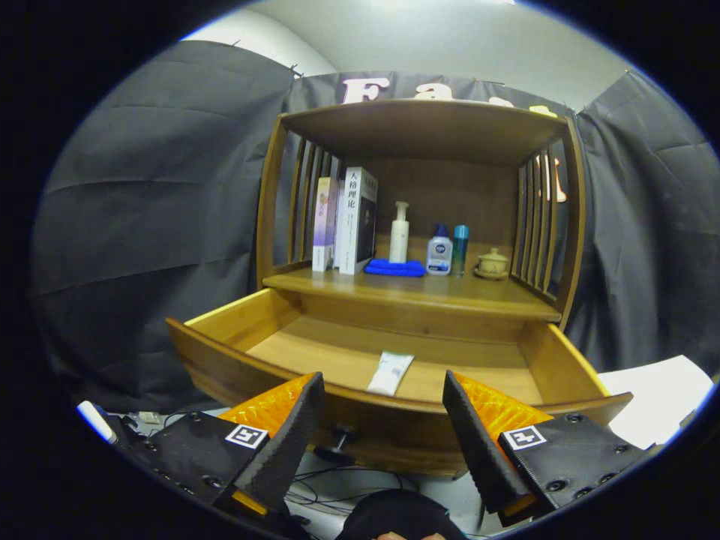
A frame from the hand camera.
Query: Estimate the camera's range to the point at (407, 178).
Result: 20.5in
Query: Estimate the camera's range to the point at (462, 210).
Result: 19.3in
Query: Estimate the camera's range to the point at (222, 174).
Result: 30.2in
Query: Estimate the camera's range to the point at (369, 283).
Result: 14.7in
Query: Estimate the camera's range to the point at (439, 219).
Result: 20.0in
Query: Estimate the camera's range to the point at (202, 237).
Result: 29.0in
